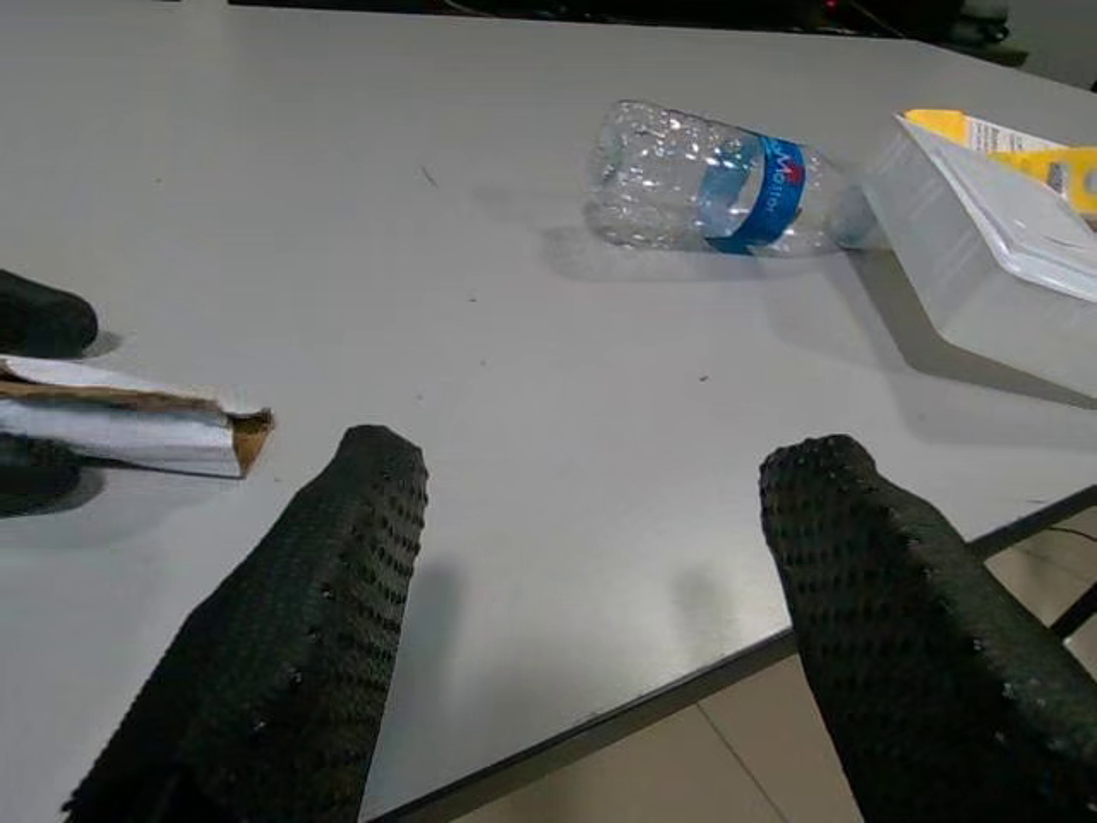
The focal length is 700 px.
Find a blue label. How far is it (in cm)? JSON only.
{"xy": [775, 210], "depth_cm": 30.8}
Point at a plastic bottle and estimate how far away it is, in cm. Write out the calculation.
Location: (679, 180)
Edge pixels: (730, 251), (741, 130)
Size in pixels = sqrt((741 - 730)**2 + (251 - 130)**2) = 121 px
Physical size ~ 5.3 cm
Depth = focal length * physical size / size in pixels = 700 * 5.3 / 121 = 30.7 cm
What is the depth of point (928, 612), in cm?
6.5
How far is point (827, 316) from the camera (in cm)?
29.1
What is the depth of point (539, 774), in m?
0.139
